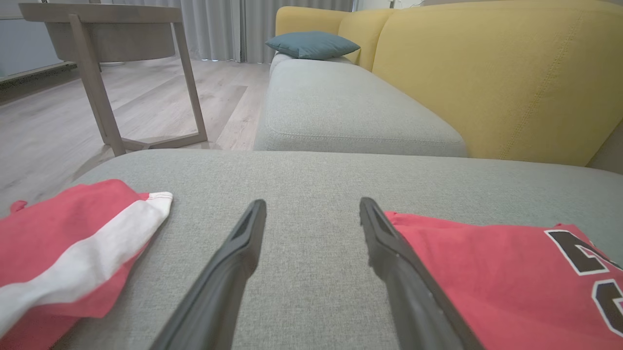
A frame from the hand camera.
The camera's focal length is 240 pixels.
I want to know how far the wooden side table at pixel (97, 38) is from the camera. approximately 65.4cm
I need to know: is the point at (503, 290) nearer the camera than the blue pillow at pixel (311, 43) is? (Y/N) Y
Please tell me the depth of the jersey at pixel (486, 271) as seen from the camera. approximately 17.2cm
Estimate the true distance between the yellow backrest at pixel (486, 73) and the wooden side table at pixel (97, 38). approximately 110.1cm
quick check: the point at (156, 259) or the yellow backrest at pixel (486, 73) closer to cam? the point at (156, 259)
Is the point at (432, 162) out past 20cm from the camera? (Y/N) Y
